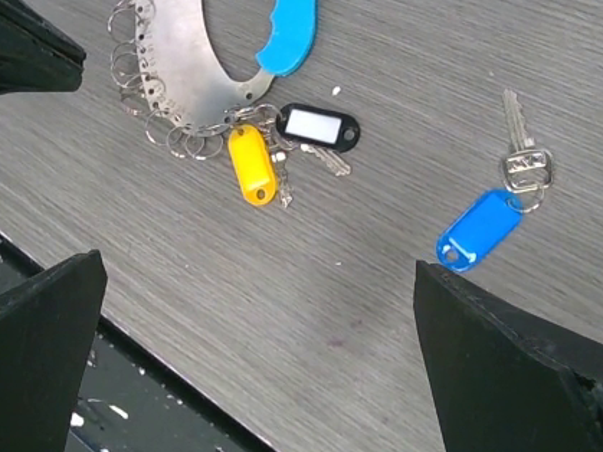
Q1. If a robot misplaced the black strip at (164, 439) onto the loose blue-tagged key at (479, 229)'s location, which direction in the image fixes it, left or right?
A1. left

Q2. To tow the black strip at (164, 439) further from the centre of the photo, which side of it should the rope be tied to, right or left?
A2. left

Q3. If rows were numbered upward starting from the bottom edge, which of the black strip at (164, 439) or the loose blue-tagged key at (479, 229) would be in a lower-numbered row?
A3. the black strip

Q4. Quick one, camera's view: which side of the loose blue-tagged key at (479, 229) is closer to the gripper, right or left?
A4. left

